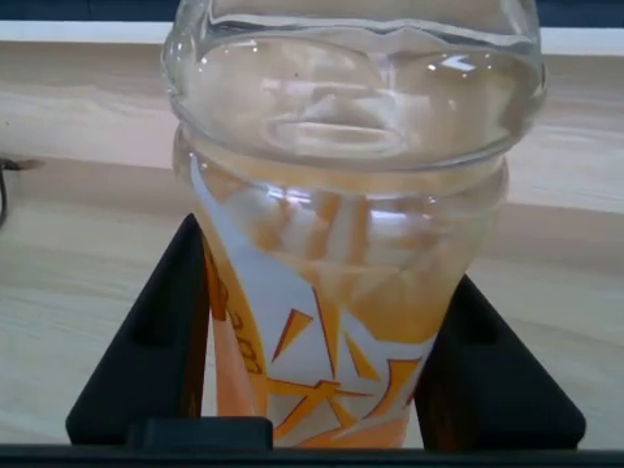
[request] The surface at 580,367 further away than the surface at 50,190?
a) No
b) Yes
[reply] a) No
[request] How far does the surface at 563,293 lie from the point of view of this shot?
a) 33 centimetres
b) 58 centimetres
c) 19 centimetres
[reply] a) 33 centimetres
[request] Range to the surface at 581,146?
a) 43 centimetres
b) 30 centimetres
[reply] a) 43 centimetres
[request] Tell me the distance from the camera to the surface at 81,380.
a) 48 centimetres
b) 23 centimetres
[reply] b) 23 centimetres
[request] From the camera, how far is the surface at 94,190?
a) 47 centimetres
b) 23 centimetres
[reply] a) 47 centimetres
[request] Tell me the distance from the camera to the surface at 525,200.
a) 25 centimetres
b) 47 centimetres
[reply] b) 47 centimetres
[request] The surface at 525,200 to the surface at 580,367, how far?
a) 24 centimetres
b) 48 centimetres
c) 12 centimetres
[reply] a) 24 centimetres
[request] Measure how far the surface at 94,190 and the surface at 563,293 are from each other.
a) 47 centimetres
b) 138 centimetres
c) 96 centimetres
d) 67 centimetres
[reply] a) 47 centimetres
